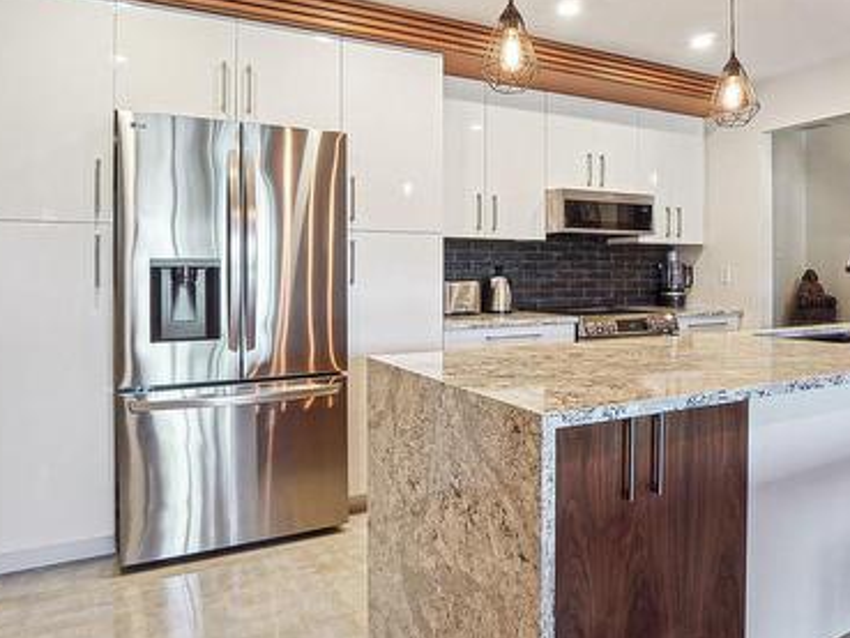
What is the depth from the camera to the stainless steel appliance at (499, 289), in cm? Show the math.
Opposite edges: (498, 264), (498, 314)
Physical size across the view ~ 31.6 cm
Apparent size = 314 - 264 = 50 px
Focal length ~ 650 px
Depth = focal length * physical size / apparent size = 650 * 31.6 / 50 = 410.8 cm
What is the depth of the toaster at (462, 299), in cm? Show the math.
Opposite edges: (444, 297), (481, 297)
Physical size across the view ~ 23.3 cm
Apparent size = 481 - 444 = 37 px
Depth = focal length * physical size / apparent size = 650 * 23.3 / 37 = 409.3 cm
